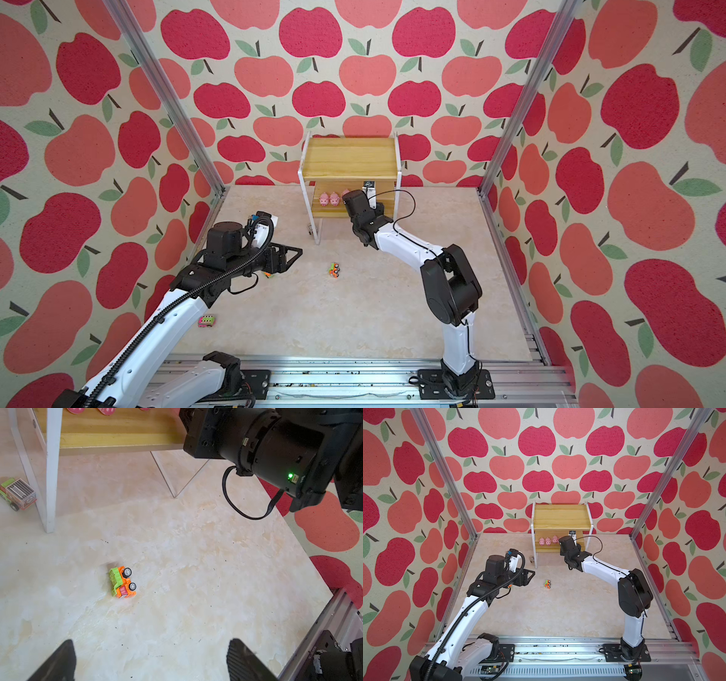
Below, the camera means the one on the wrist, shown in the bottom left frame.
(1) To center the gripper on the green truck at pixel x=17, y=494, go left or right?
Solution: Left.
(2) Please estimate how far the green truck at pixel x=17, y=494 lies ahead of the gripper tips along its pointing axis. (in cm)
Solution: 22.7 cm ahead.
